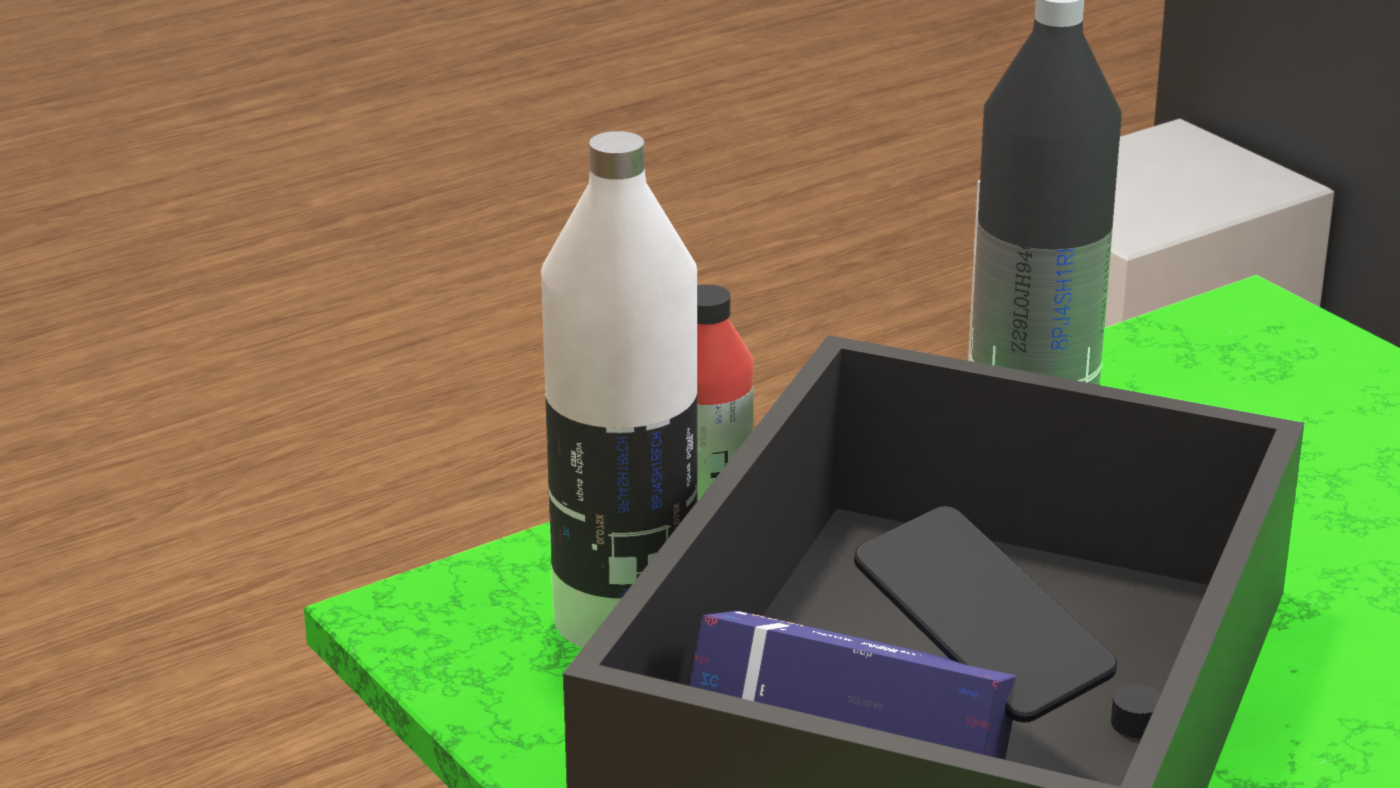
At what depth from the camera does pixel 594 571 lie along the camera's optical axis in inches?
61.22

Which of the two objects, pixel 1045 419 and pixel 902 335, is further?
pixel 902 335

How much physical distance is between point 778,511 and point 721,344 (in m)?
0.119

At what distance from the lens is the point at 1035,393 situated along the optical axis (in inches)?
63.97

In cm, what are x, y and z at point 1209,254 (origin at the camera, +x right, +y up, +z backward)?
(56.5, 15.5, -295.8)

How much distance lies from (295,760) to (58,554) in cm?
47.1

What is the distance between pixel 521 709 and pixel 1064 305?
458 millimetres

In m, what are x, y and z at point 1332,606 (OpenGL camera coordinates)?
(0.385, -0.129, -1.624)

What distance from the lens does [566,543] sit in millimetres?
1559

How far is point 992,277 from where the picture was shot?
173.6 cm

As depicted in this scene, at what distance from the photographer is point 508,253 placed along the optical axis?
3472 mm

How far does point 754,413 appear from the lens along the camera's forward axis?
10.165ft

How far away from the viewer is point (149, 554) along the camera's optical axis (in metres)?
2.833

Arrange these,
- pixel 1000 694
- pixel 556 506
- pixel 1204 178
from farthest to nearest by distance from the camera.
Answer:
1. pixel 1204 178
2. pixel 556 506
3. pixel 1000 694

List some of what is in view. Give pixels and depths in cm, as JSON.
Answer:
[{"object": "phone", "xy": [985, 611], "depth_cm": 144.9}]

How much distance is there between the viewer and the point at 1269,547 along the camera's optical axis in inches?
60.24

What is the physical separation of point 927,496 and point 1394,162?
1.459 meters

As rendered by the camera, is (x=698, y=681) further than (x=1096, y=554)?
No
